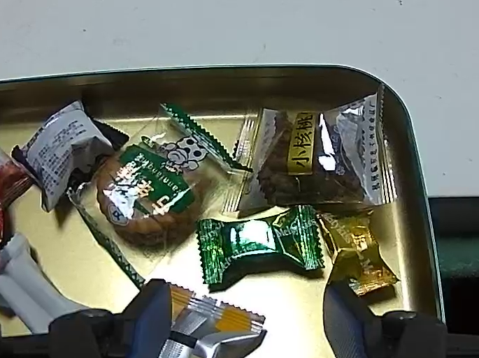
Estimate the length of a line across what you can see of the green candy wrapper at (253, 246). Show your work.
Real size ≈ 5.7 cm
Edge pixels: (200, 256), (319, 236)
Size in pixels = √((319 − 200)² + (256 − 236)²) = 121 px
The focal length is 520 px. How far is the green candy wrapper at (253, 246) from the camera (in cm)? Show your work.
Depth = focal length × real size / size in pixels = 520 × 5.7 / 121 = 24.5 cm
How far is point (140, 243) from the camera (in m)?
0.252
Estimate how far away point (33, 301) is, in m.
0.221
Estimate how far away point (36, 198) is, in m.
0.273
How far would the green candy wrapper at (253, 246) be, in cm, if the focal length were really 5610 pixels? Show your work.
Depth = focal length × real size / size in pixels = 5610 × 5.7 / 121 = 264.3 cm
